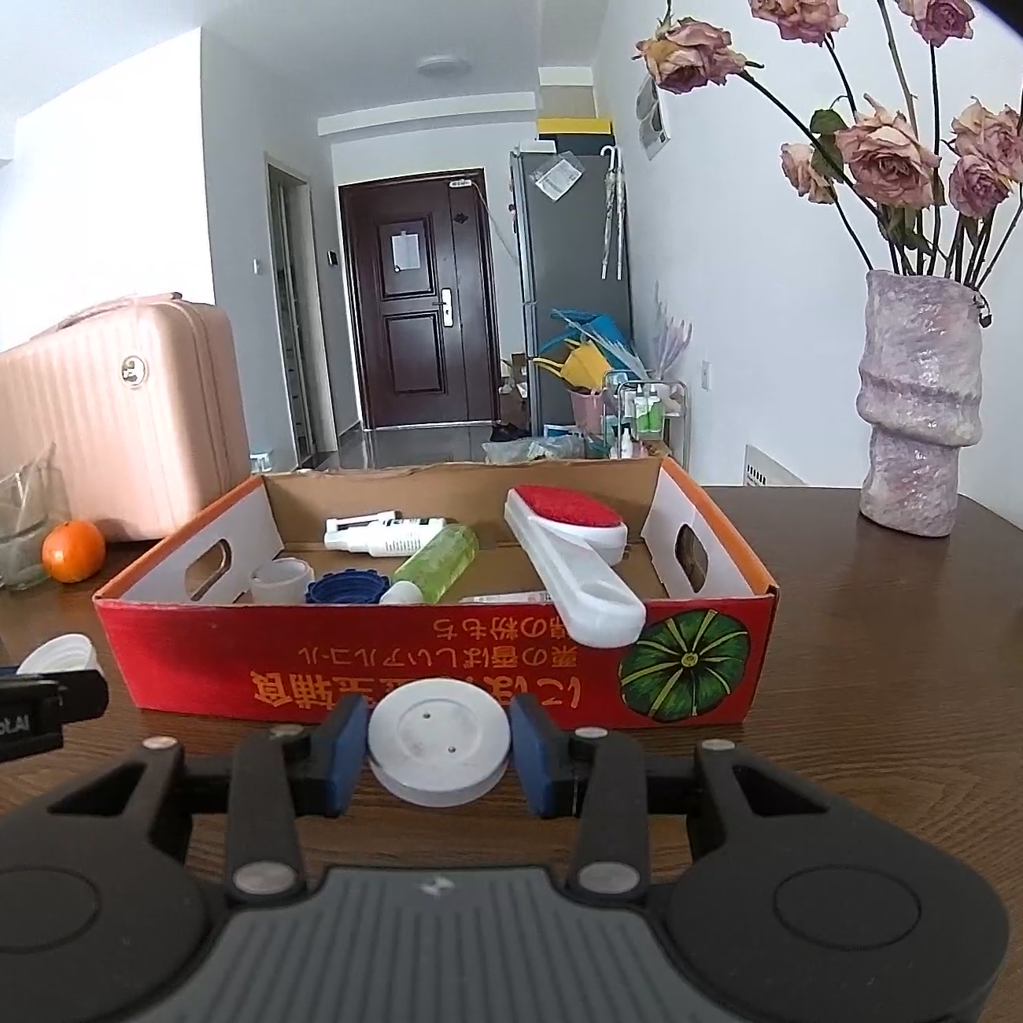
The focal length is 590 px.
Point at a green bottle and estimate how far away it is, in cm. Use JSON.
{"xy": [422, 581], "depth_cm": 36.3}
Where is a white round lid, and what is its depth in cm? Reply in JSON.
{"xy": [439, 736], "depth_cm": 12.7}
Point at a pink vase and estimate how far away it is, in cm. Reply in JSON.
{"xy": [920, 363], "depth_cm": 35.4}
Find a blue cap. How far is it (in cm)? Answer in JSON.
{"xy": [352, 584], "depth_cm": 39.0}
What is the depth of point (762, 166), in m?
0.96
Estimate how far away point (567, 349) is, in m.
2.62
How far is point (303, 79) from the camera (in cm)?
276.0
